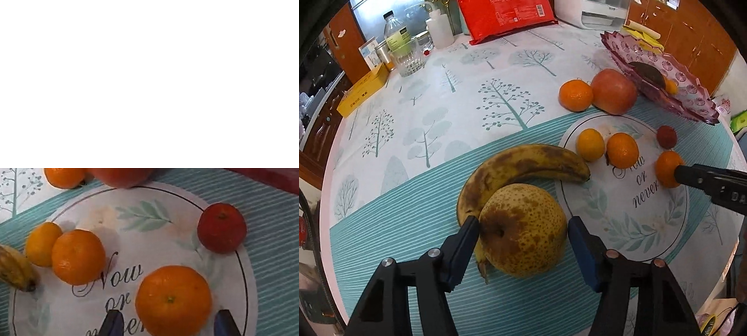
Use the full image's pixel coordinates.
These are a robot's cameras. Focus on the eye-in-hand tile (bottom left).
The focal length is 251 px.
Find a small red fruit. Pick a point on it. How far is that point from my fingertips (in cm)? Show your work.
Where the fingertips would meet: pixel (170, 319), depth ≈ 12.9 cm
Small red fruit: pixel (222, 228), depth ≈ 15.4 cm
Forward = object depth − fingertip depth = 15.4 − 12.9 = 2.5 cm
Right of the fingertips ≈ 3.3 cm
Down from the fingertips ≈ -5.1 cm
Total distance = √(forward² + right² + down²) = √(2.5² + 3.3² + (-5.1)²) = 6.6 cm
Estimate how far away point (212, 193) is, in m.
0.193
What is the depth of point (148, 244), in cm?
18.7
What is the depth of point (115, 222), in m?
0.199
